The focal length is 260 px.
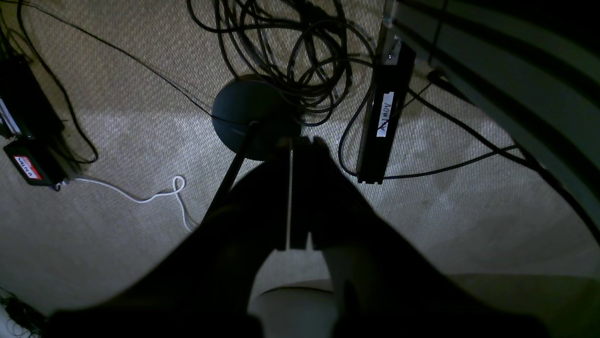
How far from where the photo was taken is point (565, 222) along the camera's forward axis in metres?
0.753

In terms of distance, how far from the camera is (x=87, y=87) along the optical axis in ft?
2.267

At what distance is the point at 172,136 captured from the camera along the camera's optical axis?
2.459ft

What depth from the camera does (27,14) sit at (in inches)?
23.68

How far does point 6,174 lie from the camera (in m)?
0.877

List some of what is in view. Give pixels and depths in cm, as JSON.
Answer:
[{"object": "labelled black bar", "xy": [384, 115], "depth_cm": 61.8}]

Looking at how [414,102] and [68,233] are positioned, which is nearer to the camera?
[414,102]

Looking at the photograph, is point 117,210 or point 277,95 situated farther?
point 117,210

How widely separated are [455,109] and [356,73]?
249 mm

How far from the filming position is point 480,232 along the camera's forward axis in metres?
0.807

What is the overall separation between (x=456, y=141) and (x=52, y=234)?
1497 millimetres

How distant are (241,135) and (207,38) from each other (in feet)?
0.796

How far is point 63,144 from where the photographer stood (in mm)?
810

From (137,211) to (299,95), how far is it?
0.720m

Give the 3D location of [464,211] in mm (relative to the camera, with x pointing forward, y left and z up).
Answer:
(768, -489, -126)

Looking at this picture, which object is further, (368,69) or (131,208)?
(131,208)

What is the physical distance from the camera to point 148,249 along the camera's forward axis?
3.407 ft

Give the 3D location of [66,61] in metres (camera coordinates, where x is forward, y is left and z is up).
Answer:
(0.657, 0.592, 0.273)
